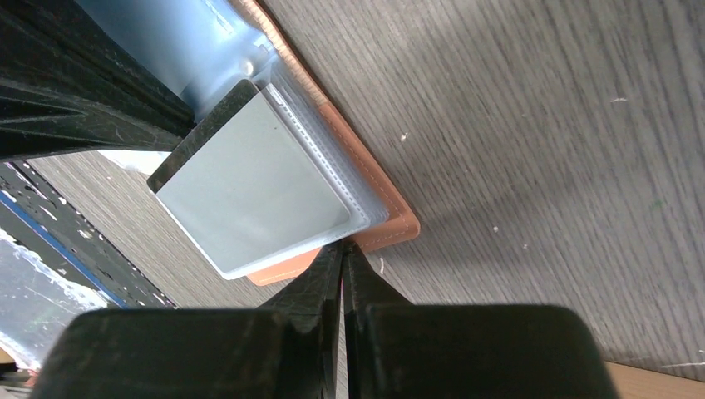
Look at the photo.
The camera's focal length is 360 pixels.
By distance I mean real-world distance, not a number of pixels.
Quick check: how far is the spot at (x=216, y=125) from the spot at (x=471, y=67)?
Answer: 80mm
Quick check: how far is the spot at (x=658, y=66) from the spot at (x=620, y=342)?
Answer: 101mm
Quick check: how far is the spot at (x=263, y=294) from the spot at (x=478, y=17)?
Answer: 169mm
